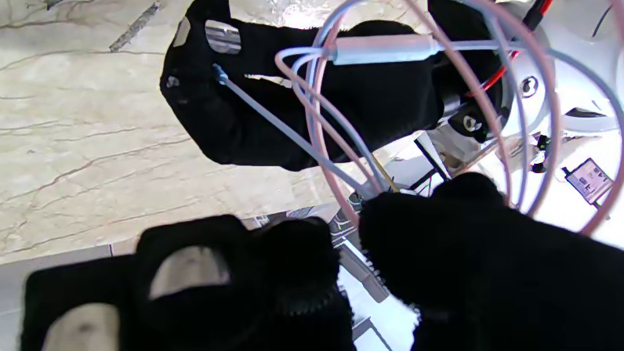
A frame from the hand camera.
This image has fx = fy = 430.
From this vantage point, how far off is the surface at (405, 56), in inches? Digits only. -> 8.2
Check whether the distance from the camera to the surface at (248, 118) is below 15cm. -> No.
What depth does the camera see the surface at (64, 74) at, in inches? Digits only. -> 12.1
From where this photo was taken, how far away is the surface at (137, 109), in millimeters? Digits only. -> 380
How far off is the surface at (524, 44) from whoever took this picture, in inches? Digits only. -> 8.8
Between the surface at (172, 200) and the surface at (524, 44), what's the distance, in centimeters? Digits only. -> 45.1
